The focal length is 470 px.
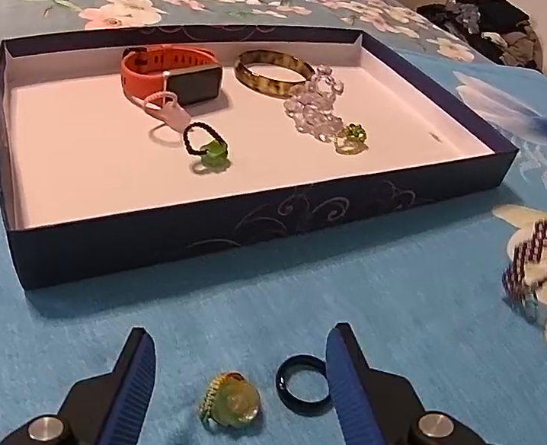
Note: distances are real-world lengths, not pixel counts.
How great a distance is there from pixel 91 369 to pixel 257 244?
0.093 m

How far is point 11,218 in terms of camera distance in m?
0.163

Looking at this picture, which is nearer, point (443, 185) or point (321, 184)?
point (321, 184)

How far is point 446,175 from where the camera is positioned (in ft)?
0.817

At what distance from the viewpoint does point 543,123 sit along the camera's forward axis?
39.9 cm

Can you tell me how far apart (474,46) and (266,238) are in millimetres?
1644

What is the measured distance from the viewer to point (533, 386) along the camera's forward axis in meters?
0.181

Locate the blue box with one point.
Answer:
[97,254]

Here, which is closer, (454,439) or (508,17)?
(454,439)

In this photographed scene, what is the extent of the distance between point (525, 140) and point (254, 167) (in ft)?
0.888

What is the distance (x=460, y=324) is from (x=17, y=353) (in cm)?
18.5

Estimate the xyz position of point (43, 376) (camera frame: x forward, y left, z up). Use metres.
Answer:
(0.139, 0.077, -0.053)

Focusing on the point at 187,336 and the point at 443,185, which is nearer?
the point at 187,336

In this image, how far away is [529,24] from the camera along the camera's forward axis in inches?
59.73

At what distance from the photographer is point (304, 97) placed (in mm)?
297

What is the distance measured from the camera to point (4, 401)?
0.128 m

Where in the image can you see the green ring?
(235, 402)

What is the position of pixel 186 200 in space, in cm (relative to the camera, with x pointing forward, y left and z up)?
(22.1, 4.1, 1.1)

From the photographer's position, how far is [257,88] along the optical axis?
1.040 feet
